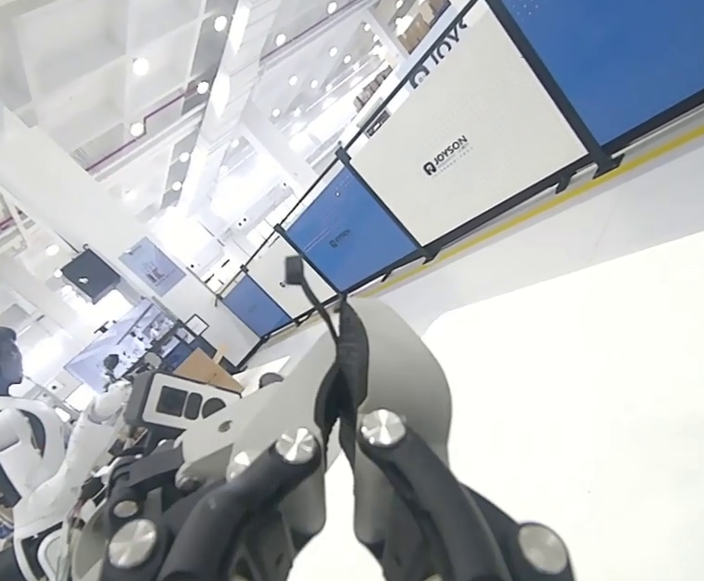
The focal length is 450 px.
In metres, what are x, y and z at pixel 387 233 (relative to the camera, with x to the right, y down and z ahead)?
(0.303, -0.428, 3.423)

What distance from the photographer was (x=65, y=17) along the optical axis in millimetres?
5683

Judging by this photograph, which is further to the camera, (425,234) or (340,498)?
(425,234)

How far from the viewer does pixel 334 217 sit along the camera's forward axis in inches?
142.20

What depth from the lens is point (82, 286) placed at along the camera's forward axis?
482.0 centimetres

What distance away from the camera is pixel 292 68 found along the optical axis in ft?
25.040

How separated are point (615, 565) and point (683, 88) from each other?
2412 millimetres

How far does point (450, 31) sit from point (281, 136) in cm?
547.2

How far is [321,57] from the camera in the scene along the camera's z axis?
25.566 feet

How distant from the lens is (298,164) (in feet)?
24.288

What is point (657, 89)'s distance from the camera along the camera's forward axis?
202.9 cm

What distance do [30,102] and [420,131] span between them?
19.417 ft

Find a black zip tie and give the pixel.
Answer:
[295, 270]

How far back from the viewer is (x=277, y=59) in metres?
7.551

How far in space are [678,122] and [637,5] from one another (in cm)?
57.7

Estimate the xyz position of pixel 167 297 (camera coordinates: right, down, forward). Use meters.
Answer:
(-2.142, 0.099, 4.923)

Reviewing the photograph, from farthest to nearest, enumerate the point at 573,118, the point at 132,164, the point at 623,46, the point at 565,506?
the point at 132,164 > the point at 573,118 > the point at 623,46 > the point at 565,506

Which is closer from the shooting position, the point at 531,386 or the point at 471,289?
the point at 531,386
